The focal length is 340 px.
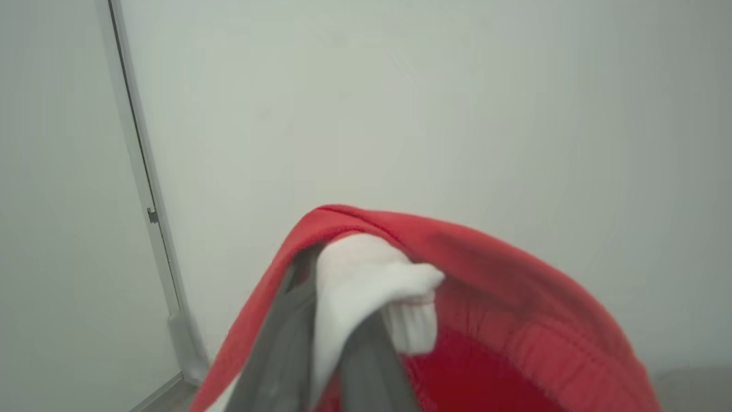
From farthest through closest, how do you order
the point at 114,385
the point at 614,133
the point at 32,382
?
the point at 114,385, the point at 32,382, the point at 614,133

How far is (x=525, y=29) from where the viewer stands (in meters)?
0.445

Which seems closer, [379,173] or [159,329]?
[379,173]

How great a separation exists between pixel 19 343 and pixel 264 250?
18.13 inches

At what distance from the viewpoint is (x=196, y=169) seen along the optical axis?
0.742 m

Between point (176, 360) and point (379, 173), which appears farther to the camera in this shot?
point (176, 360)

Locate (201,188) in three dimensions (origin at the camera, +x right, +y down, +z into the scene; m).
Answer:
(-0.380, -0.042, 0.754)

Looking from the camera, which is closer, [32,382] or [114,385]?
[32,382]

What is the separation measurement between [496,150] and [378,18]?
0.251 metres

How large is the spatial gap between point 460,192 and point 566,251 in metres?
0.166

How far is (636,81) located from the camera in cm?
41.7

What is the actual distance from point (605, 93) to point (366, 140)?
0.318m

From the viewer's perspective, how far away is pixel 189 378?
828mm

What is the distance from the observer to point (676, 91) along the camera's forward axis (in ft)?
1.323

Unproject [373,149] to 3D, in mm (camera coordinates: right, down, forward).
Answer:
(10, -91, 566)

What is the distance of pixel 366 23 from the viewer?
0.515 metres

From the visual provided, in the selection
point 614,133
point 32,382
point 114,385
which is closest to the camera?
point 614,133

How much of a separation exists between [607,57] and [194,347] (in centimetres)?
101.8

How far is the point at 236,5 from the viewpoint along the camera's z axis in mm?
584

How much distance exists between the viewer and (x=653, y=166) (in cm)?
43.1

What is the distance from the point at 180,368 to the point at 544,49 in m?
1.000

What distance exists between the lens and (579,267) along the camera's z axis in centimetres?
48.9

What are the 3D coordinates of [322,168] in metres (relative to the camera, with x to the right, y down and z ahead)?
(-0.080, -0.067, 0.614)
